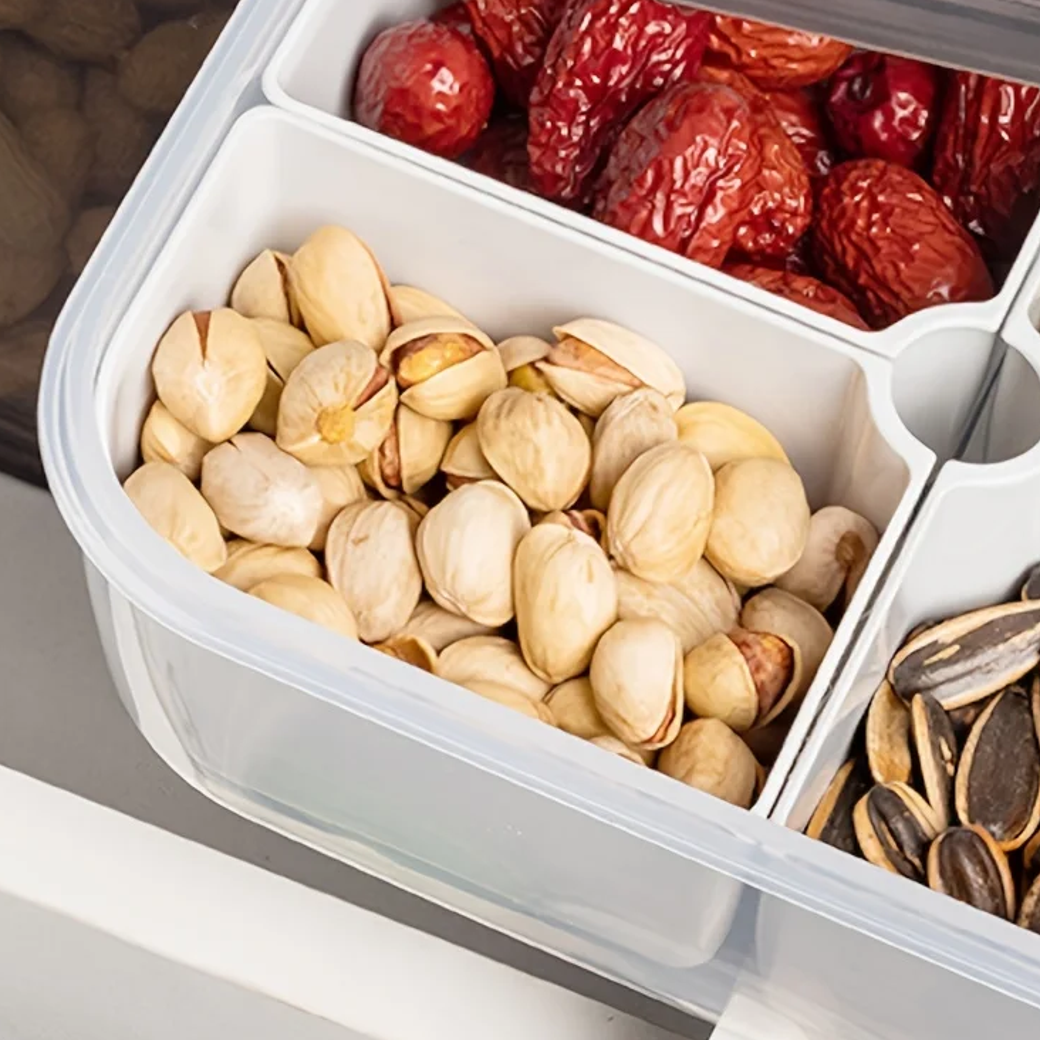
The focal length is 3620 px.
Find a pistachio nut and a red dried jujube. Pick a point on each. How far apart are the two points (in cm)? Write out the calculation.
Pistachio nut: at (561, 598), depth ~ 44.9 cm
Red dried jujube: at (603, 77), depth ~ 49.1 cm
Difference across the image ~ 6.5 cm
Depth difference = 49.1 - 44.9 = 4.2 cm
Total distance = sqrt(difference across the image**2 + depth difference**2) = sqrt(6.5**2 + 4.2**2) = 7.7 cm
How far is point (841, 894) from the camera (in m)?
0.410
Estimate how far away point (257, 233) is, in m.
0.466
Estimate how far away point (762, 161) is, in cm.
48.8
